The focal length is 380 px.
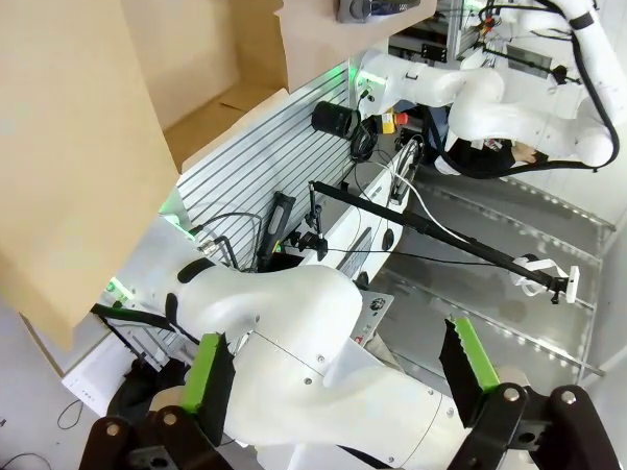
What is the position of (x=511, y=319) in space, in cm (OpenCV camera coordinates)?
(158.7, 67.2, 269.9)

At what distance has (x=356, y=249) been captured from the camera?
4.096 feet

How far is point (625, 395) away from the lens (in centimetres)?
164.6

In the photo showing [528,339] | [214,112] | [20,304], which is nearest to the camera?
[20,304]

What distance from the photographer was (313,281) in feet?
1.55

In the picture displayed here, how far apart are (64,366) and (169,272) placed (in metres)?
0.73

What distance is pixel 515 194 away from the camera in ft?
11.40

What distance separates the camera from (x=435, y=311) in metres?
2.85

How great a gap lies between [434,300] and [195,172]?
2.62m

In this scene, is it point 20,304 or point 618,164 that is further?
point 618,164

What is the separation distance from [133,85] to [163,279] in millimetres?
314

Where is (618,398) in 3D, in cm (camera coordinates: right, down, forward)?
(198.4, 105.7, 171.0)

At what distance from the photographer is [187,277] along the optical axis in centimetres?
49.1

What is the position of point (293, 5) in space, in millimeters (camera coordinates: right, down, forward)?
(-30, -340, 490)

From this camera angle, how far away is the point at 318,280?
472 mm

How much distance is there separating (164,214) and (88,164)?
1.335 feet

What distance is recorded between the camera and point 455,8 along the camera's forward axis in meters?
1.56

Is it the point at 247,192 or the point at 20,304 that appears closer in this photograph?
the point at 20,304

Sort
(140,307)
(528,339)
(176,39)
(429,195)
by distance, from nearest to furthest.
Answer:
(176,39) < (140,307) < (528,339) < (429,195)

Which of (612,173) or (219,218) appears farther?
(612,173)

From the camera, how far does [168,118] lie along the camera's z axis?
0.41 meters

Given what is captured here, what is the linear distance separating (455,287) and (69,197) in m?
3.10

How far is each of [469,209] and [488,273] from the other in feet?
2.31
